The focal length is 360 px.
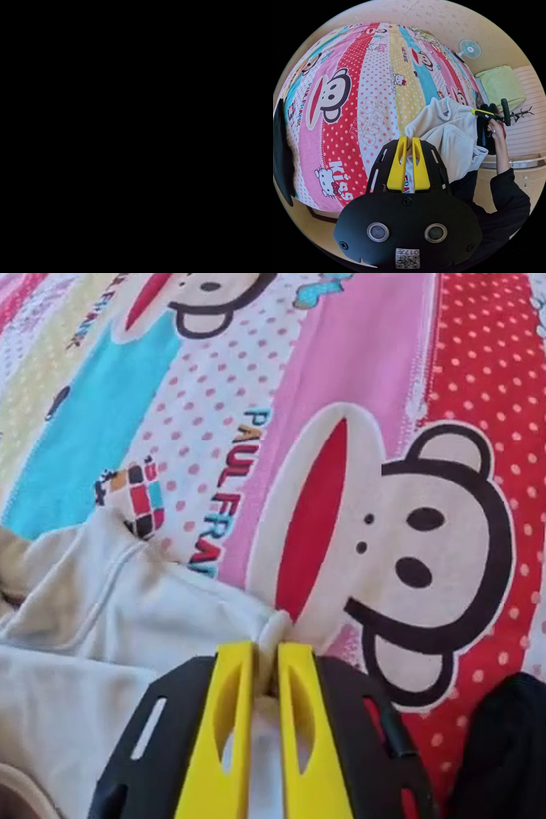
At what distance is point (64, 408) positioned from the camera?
0.38m

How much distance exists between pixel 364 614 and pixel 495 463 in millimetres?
178

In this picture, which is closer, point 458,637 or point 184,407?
point 458,637

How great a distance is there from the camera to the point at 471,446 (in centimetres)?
28.8

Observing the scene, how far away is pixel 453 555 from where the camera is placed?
0.853 ft

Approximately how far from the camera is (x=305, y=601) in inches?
10.34

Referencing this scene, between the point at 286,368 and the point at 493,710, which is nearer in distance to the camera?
the point at 493,710

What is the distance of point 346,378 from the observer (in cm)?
33.2

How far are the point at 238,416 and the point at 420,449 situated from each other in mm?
164

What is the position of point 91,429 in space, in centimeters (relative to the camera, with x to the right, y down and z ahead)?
(-19.0, -13.5, 36.0)

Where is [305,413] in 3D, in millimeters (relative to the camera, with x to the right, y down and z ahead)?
(29, -122, 325)

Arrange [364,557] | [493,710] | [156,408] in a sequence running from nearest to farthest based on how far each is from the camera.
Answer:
[493,710] < [364,557] < [156,408]

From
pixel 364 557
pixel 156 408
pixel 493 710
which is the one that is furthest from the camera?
pixel 156 408

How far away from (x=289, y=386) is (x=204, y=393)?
83mm

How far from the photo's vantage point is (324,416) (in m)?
0.32

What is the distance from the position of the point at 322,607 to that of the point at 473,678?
126mm

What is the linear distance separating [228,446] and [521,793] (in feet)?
1.12

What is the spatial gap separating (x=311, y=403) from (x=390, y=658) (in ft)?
0.76

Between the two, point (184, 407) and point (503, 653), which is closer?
point (503, 653)

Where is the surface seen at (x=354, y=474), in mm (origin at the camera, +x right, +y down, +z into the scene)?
(65, -59, 295)

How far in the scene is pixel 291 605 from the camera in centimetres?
26.3

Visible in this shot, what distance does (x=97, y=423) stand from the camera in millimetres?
362

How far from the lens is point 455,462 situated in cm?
28.5
